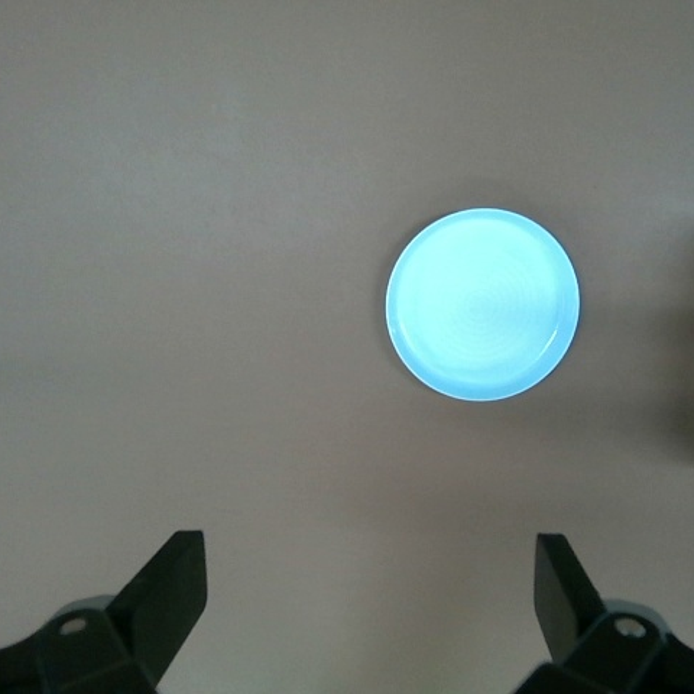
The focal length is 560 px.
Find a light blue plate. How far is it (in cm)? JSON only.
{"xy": [482, 288], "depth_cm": 54.9}
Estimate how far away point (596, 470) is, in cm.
58.7
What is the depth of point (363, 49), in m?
0.51
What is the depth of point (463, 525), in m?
0.60
